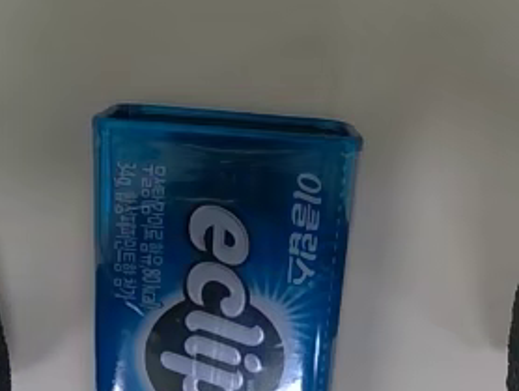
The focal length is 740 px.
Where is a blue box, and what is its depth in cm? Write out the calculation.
Location: (221, 206)
Edges: (96, 334), (331, 354)
Apparent size = √((331 - 96)² + (354 - 334)²) = 236 px
True size ≈ 3.7 cm
Distance = focal length · true size / apparent size = 740 · 3.7 / 236 = 11.6 cm
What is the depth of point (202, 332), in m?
0.12
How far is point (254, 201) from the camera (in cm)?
11.0
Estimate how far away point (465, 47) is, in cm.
12.3
